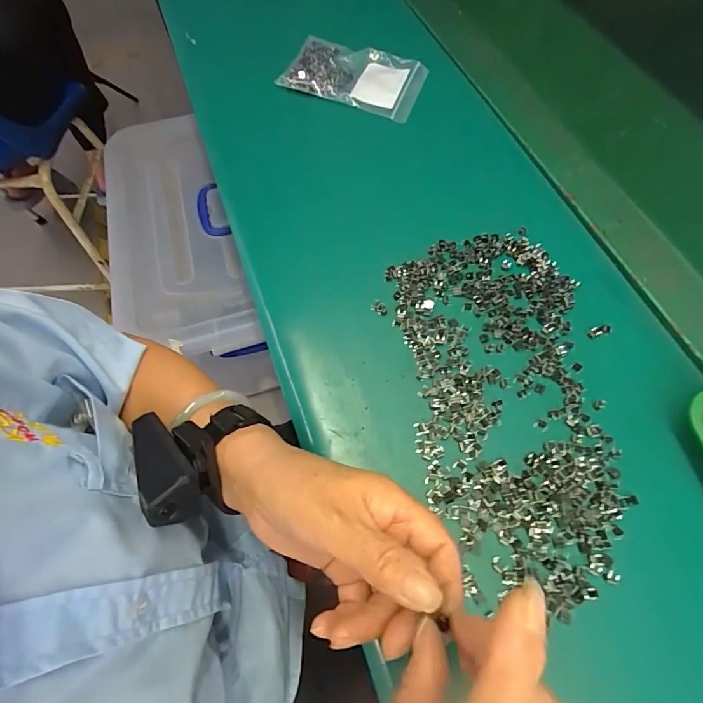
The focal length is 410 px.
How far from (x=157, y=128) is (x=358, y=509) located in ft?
3.442

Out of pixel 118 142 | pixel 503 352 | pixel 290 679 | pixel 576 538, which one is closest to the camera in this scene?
pixel 576 538

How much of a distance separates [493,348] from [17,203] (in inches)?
59.18

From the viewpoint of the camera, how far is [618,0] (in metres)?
0.947

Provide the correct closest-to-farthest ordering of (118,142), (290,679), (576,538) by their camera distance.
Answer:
1. (576,538)
2. (290,679)
3. (118,142)

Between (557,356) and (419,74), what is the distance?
1.191 feet

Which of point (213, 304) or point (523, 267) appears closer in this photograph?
point (523, 267)

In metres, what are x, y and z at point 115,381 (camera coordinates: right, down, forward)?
(-0.165, 0.021, 0.288)

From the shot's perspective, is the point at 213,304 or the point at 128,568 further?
the point at 213,304

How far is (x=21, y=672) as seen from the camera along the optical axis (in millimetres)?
161

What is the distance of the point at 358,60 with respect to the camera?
485mm

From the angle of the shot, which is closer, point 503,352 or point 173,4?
point 503,352

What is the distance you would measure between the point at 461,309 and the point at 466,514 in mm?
158

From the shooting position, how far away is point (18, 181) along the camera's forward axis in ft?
2.944

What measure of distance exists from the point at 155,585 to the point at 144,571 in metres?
0.012

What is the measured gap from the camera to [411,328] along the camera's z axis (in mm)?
327

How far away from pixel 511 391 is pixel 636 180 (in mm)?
284

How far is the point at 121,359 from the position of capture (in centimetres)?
30.4

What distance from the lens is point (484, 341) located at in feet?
1.067

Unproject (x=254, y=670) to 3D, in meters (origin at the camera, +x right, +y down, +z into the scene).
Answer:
(-0.084, 0.277, 0.357)

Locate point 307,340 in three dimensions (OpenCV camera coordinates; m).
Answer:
(-0.098, -0.025, 0.912)

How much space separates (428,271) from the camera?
34.9cm

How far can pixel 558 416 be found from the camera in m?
0.298
